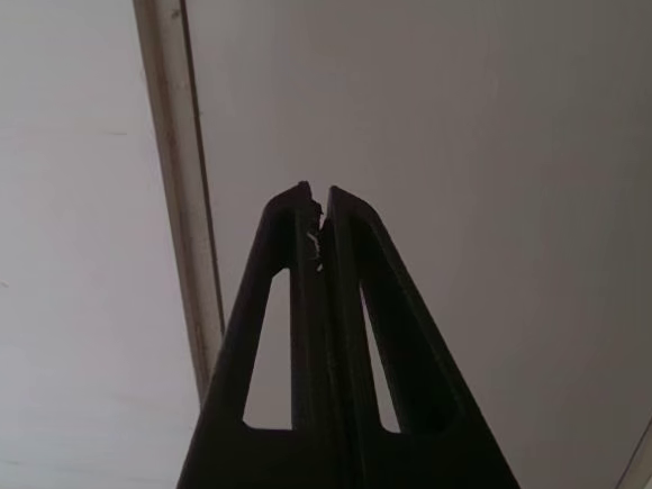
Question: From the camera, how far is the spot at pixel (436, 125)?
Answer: Approx. 652 mm.

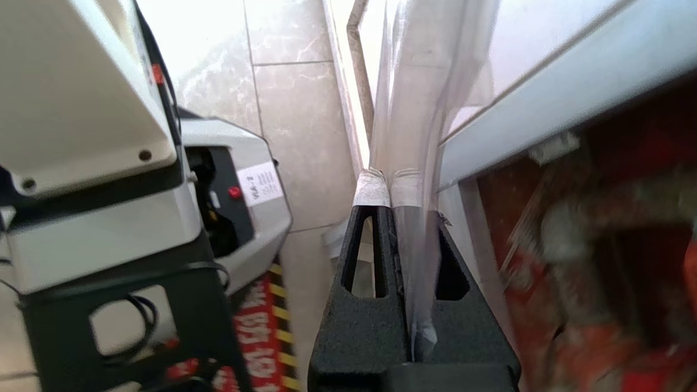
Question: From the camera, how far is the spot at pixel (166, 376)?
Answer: Approx. 390 mm.

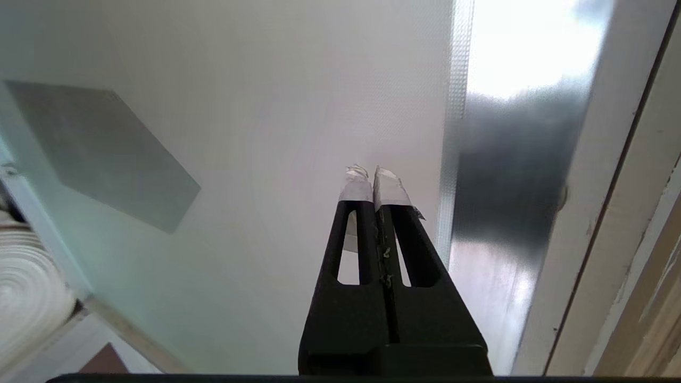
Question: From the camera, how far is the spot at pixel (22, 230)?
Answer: Approx. 501 mm.

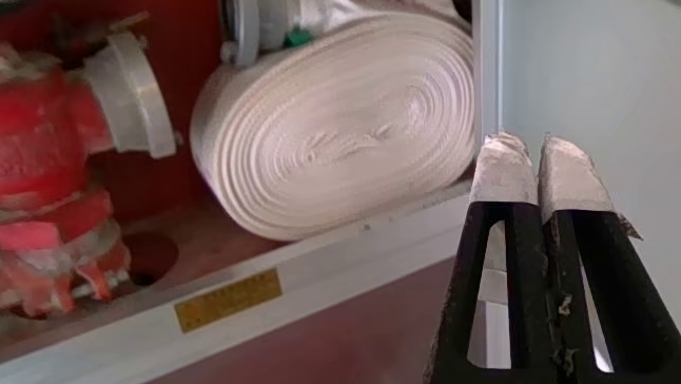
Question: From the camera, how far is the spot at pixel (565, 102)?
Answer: Approx. 528 mm.

